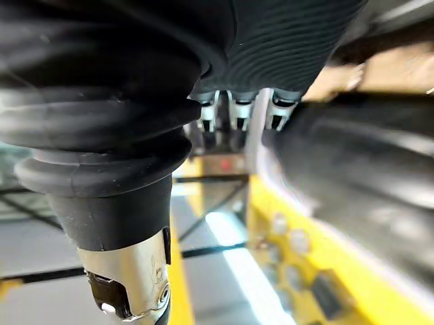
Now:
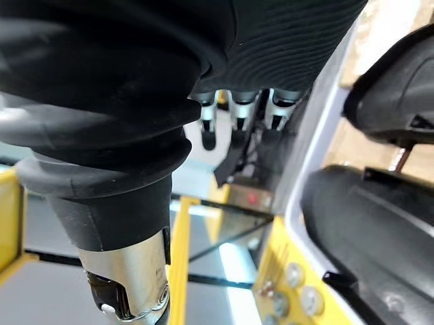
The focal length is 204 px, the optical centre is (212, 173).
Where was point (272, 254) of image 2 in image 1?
[257, 210]
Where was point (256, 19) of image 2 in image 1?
on the gripper
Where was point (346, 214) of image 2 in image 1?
[319, 149]
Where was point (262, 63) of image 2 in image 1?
on the gripper
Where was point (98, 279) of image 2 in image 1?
on the gripper
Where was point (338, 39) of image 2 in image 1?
on the gripper
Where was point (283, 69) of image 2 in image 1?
on the gripper
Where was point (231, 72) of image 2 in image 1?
on the gripper
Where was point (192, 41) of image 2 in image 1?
on the gripper
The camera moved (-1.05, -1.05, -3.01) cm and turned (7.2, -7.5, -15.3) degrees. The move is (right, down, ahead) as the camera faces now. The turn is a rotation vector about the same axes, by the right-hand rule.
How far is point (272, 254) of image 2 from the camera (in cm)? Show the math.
Same point in image 1: (257, 210)
Lens distortion: small
Without the rotation = (257, 210) rotated by (-7.2, 7.5, 15.3) degrees = (272, 254)
Disparity in x = 272 - 272 = 0 px, too small to triangulate
Depth: about 95.5 cm
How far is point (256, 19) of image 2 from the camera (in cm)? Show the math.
Same point in image 1: it moves with the camera, so can't triangulate
Depth: about 5.3 cm
